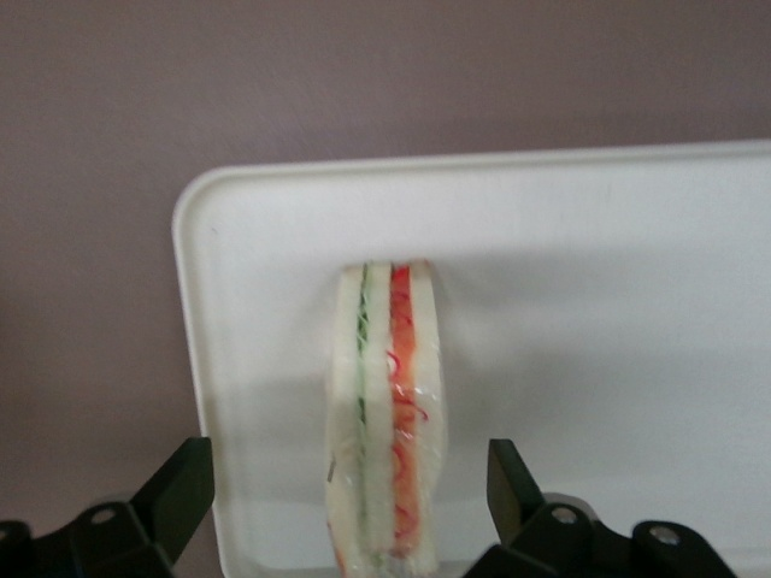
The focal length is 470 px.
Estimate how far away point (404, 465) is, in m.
0.190
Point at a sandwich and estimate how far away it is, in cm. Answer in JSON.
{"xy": [386, 417], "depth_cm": 19.4}
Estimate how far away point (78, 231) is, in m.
0.255
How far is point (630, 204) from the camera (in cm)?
25.1
